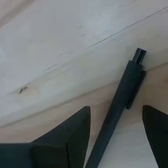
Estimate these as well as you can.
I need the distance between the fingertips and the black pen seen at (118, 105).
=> Approximately 0.6 centimeters.
